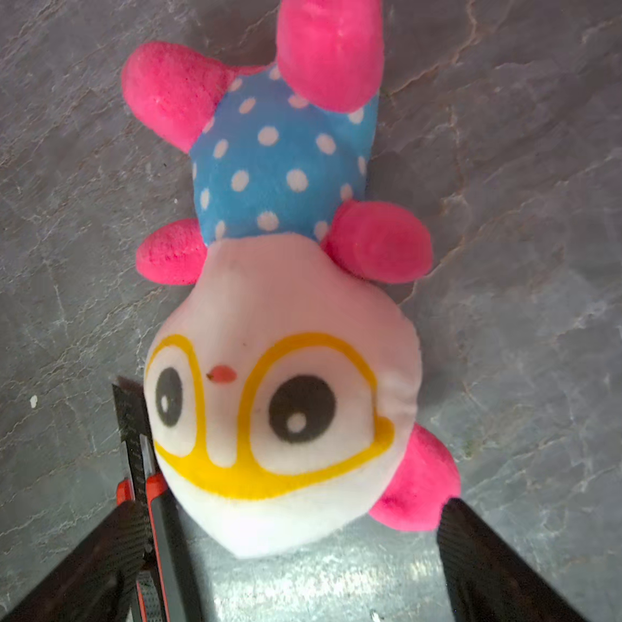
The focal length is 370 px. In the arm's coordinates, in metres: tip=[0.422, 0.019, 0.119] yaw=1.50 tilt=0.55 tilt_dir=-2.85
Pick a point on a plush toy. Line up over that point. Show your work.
Plush toy: pixel (282, 375)
Going straight down, the gripper lands at: (296, 488)
Gap right in the picture ≈ -0.004 m
Gap up in the picture ≈ 0.033 m
Picture right, in the arm's axes = (cos(yaw), sin(yaw)) = (cos(1.50), sin(1.50)) = (0.071, 0.997)
Picture up, in the arm's axes = (-sin(yaw), cos(yaw)) = (-0.997, 0.071)
Move = gap right × picture right + gap up × picture up = -0.004 × (0.071, 0.997) + 0.033 × (-0.997, 0.071) = (-0.033, -0.002) m
Goal = tip + move = (0.422, 0.019) + (-0.033, -0.002) = (0.389, 0.017) m
Length of the move = √((-0.033)² + (-0.002)²) = 0.033 m
Lined up to begin with (within 0.02 m)? 0.033 ≥ 0.02, so no
